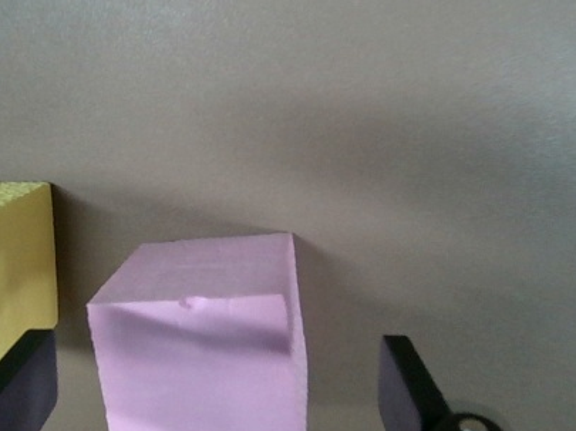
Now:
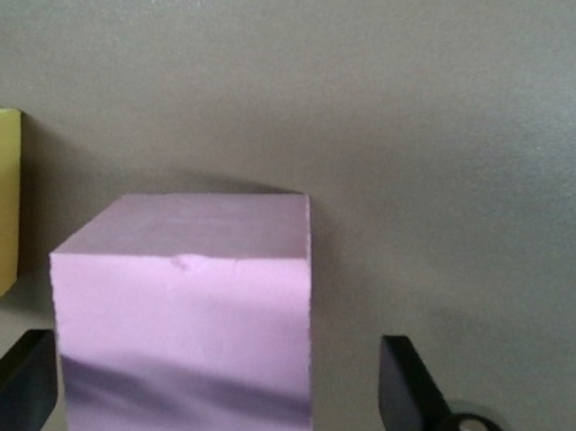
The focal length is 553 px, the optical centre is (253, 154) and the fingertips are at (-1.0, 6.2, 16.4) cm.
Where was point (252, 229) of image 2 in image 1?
[243, 270]
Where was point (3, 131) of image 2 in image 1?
[39, 203]
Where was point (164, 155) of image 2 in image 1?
[171, 208]
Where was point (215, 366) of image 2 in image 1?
[221, 381]
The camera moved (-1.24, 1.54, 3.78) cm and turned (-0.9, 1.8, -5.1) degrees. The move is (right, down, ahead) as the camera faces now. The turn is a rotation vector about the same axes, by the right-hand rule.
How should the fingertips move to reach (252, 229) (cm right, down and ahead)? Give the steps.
In image 1: (243, 270)
Lens distortion: small
Corrected for the turn = (243, 270) rotated by (0.9, -1.8, 5.1) degrees = (216, 259)
Parallax in x = 216 - 252 = -36 px
Pixels from centre = 216 - 253 = -37 px
Depth = (focal length * move right - pixels from centre * move ahead) / parallax = (553 * (-1.24) - (-37) * 3.78) / (-36) = (-685.72 - (-139.86)) / (-36) = -545.86 / (-36) = 15.2 cm
Right of the camera = (x - centre x) * depth / focal length = (252 - 253) * 15.2 / 553 = 0.0 cm
Down from the camera = (y - centre y) * depth / focal length = (229 - 154) * 15.2 / 553 = 2.1 cm
From the fingertips = (right, down, depth) - fingertips = (0.0, 2.1, 15.2) - (-1.0, 6.2, 16.4) = (1.0, -4.1, -1.2) cm
Between the fingers? no
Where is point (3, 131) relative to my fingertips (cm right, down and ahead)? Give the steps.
In image 1: (39, 203)
Lens distortion: small
Corrected for the turn = (39, 203) rotated by (0.9, -1.8, 5.1) degrees = (16, 175)
Parallax in y = 175 - 131 = 44 px
Pixels from centre = 175 - 154 = 21 px
Depth = (focal length * move down - pixels from centre * move ahead) / parallax = (553 * 1.54 - 21 * 3.78) / 44 = (851.62 - 79.38) / 44 = 772.24 / 44 = 17.6 cm
Right of the camera = (x - centre x) * depth / focal length = (3 - 253) * 17.6 / 553 = -8.0 cm
Down from the camera = (y - centre y) * depth / focal length = (131 - 154) * 17.6 / 553 = -0.7 cm
From the fingertips = (right, down, depth) - fingertips = (-8.0, -0.7, 17.6) - (-1.0, 6.2, 16.4) = (-7.0, -6.9, 1.2) cm
Between the fingers? no
